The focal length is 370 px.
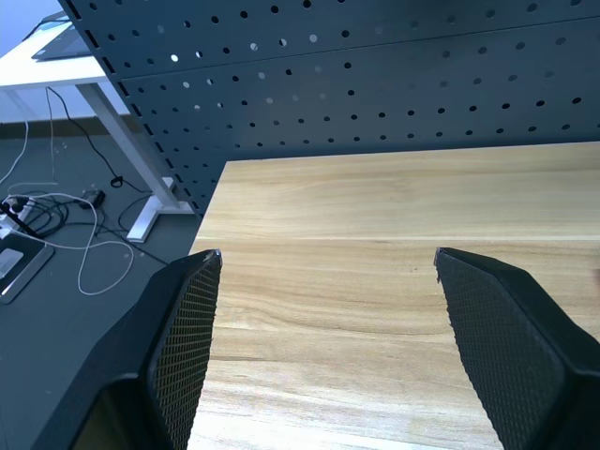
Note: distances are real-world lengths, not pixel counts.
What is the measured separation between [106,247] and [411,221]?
4.402ft

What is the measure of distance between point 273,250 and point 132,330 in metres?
0.253

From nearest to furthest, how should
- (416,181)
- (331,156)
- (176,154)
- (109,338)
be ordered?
(109,338) → (416,181) → (331,156) → (176,154)

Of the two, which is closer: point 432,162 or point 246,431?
point 246,431

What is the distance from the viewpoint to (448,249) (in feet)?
0.340

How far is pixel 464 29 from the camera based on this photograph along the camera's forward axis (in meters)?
0.278

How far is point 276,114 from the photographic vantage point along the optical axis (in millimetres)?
373

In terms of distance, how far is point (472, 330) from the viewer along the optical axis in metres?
0.083

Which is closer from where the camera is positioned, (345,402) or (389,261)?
(345,402)

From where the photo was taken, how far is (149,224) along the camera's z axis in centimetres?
135.6

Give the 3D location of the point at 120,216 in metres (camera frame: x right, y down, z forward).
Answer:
(-0.711, -0.042, 1.456)

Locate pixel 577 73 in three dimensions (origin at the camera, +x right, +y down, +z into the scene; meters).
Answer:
(0.221, -0.123, 0.292)

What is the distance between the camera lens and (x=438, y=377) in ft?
0.727

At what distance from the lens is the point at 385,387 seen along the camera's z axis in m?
0.224

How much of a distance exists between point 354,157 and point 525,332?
32.9cm

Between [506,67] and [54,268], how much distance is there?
5.021 feet

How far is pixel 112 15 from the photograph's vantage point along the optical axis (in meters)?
0.320

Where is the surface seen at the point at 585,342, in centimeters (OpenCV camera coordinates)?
(4.7, 1.9, 6.0)

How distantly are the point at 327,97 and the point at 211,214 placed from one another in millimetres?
160

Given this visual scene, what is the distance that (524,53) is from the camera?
0.939ft

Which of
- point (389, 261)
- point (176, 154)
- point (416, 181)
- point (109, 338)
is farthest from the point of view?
point (176, 154)

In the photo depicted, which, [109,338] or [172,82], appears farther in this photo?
[172,82]

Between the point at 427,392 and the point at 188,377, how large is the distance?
0.612ft
